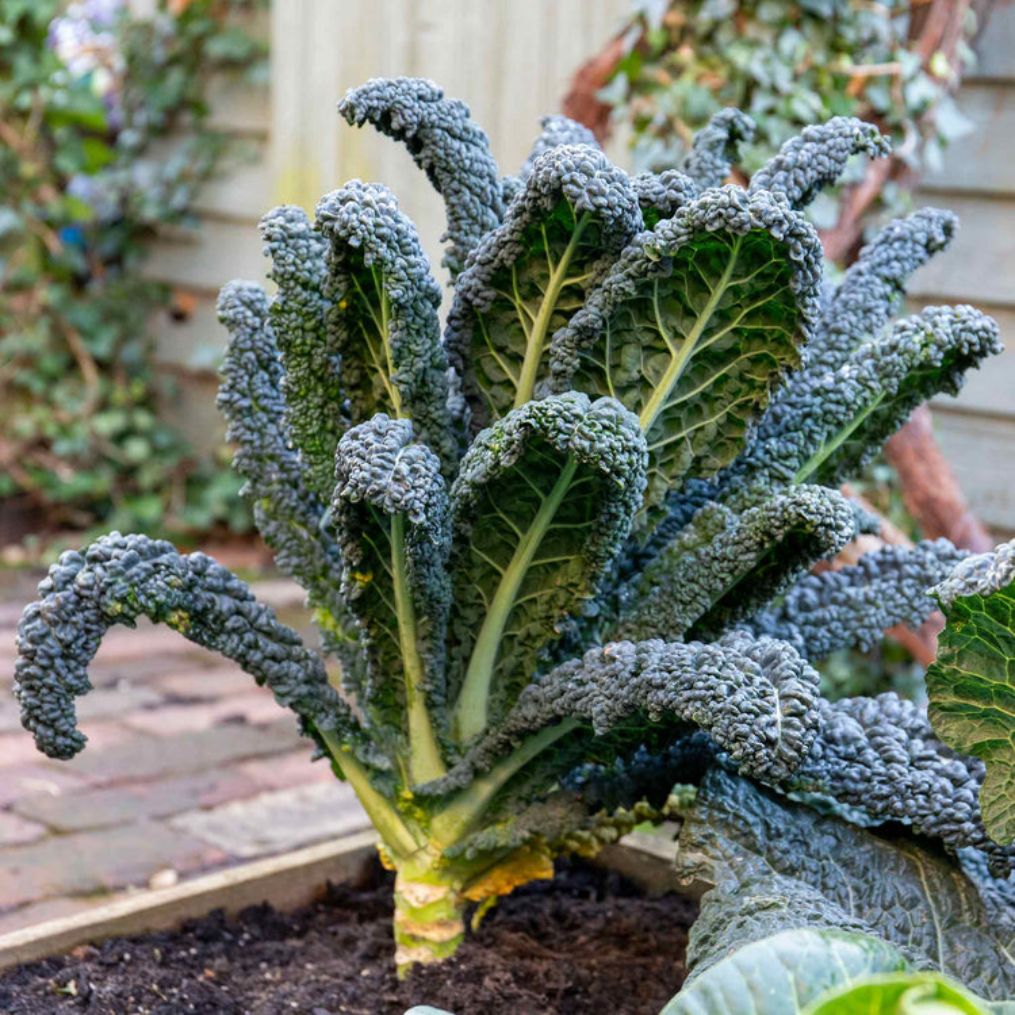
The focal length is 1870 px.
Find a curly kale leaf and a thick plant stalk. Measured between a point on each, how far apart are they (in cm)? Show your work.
Curly kale leaf: at (650, 700), depth: about 108.9 cm
Thick plant stalk: at (426, 915), depth: about 127.0 cm
Gap in the image plane: about 21.5 cm
Depth gap = 127.0 - 108.9 = 18.1 cm
Straight-line distance = sqrt(gap in the image plane^2 + depth gap^2) = sqrt(21.5^2 + 18.1^2) = 28.1 cm
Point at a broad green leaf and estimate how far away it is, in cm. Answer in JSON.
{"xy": [397, 579], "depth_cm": 116.3}
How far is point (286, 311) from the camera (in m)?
1.187
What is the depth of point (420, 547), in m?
1.129
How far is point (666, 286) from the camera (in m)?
1.145
